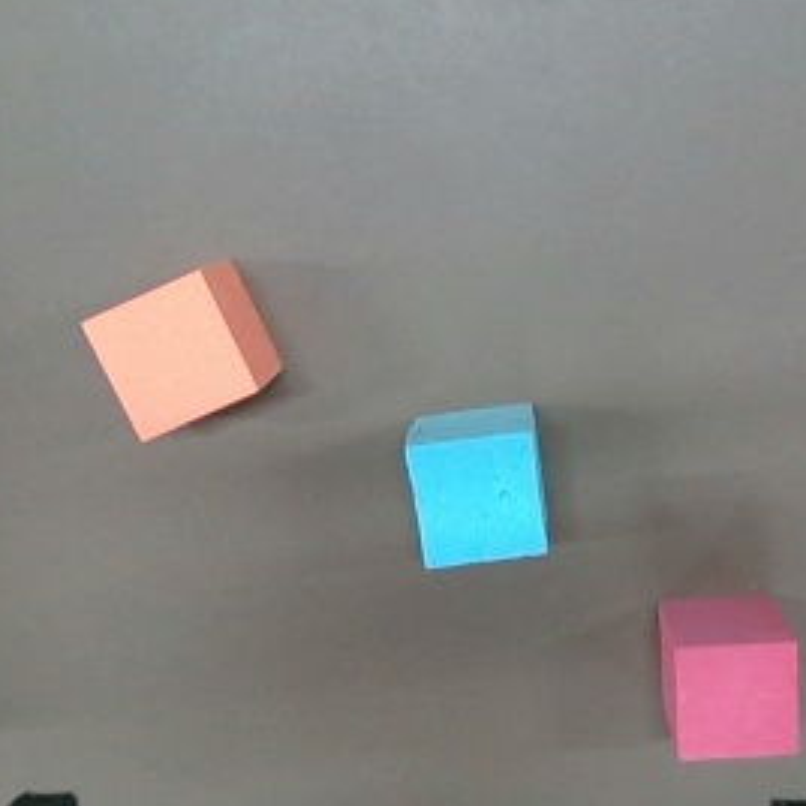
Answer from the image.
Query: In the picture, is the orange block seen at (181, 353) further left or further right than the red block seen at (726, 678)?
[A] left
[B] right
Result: A
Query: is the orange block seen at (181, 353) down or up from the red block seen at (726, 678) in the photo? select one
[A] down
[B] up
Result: B
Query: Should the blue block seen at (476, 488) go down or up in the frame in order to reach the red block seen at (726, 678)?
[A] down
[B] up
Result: A
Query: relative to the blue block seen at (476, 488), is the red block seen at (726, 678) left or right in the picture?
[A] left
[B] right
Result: B
